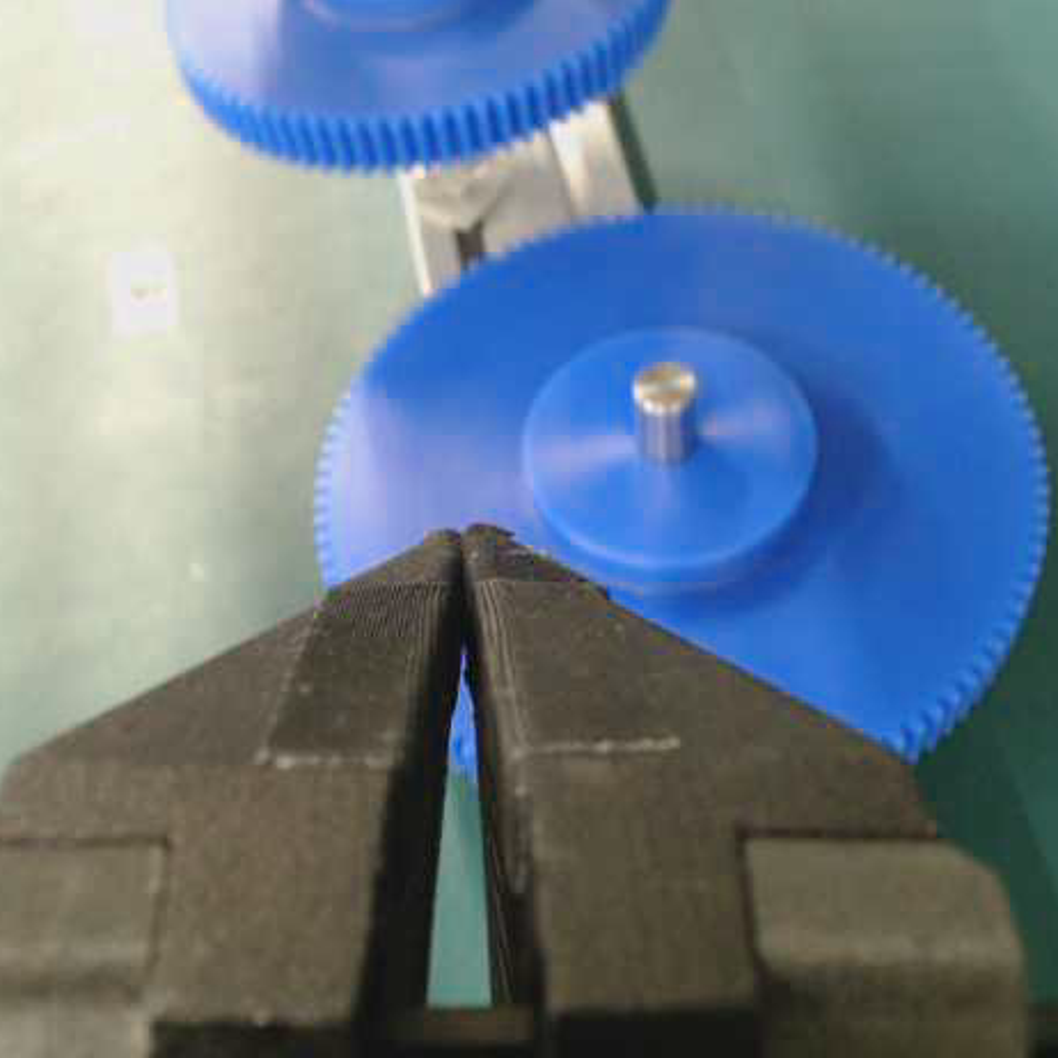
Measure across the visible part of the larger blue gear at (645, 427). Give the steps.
Actual span ≈ 14.6 cm
Opposite edges: (380, 348), (1042, 547)
Span in the image = √((1042 − 380)² + (547 − 348)²) = 691 px
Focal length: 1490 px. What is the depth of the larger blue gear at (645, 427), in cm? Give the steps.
Depth = focal length × actual span ÷ span in the image = 1490 × 14.6 ÷ 691 = 31.5 cm
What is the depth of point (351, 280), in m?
0.418
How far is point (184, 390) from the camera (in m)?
0.405
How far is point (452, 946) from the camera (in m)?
0.310
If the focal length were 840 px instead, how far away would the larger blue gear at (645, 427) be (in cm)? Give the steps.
Depth = focal length × actual span ÷ span in the image = 840 × 14.6 ÷ 691 = 17.7 cm
